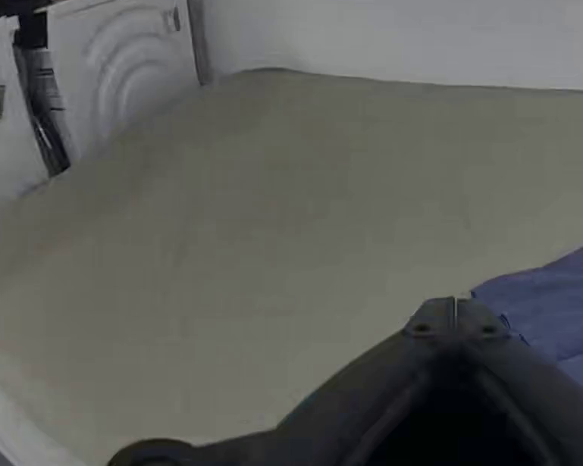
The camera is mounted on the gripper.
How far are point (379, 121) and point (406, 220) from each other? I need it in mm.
Somewhere around 387 mm.
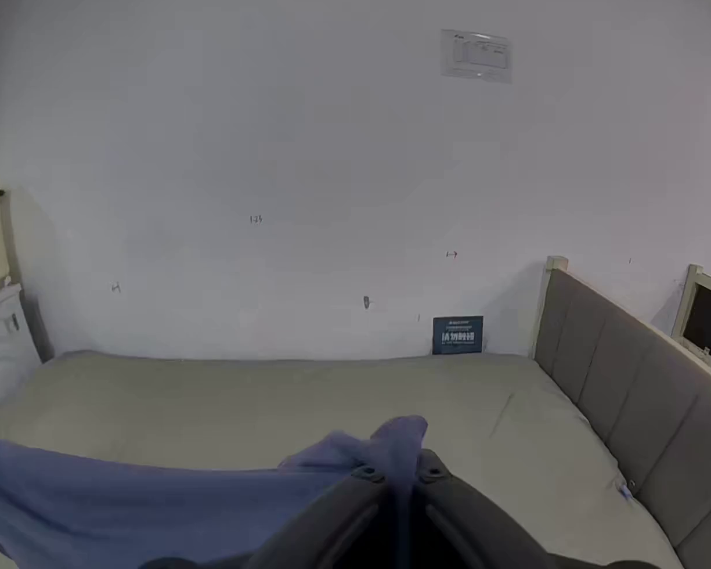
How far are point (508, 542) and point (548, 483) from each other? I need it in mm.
Somewhere around 651 mm.
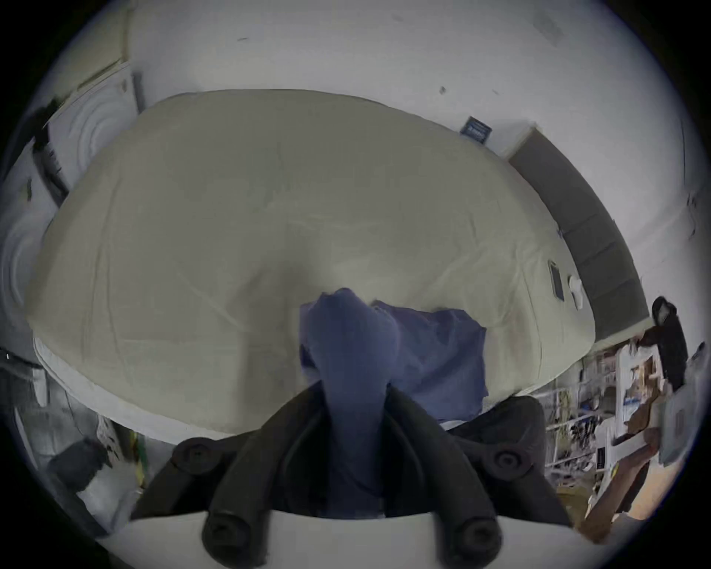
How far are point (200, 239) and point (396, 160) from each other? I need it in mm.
Somewhere around 473 mm.
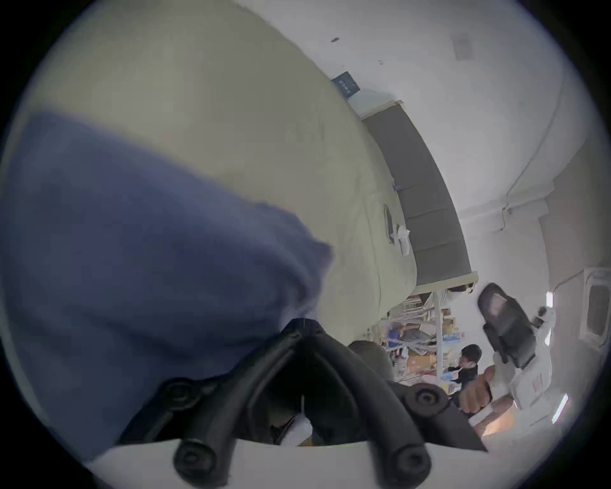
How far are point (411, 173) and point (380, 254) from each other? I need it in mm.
Somewhere around 646 mm.
